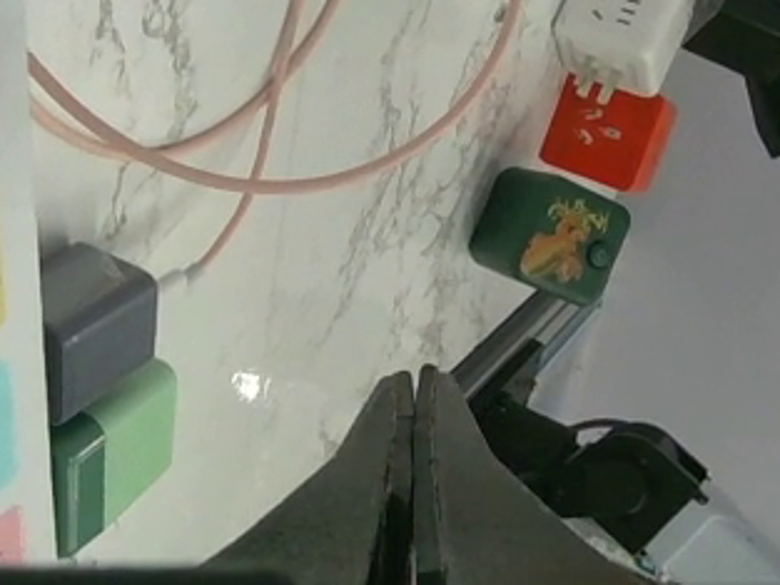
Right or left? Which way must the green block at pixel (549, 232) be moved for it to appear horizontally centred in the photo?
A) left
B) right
A
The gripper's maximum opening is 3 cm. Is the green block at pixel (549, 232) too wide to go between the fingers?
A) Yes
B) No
A
